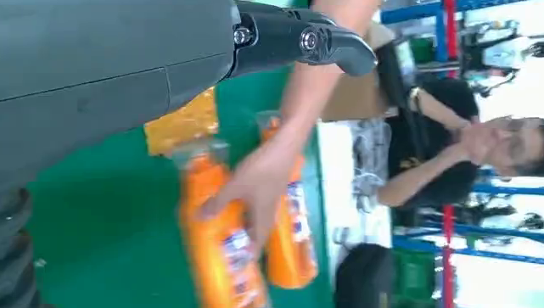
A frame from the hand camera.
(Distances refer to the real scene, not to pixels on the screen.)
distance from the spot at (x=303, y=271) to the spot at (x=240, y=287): 15.8 cm.
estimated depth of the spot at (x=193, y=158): 42.1 cm.
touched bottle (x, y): (x=224, y=264)
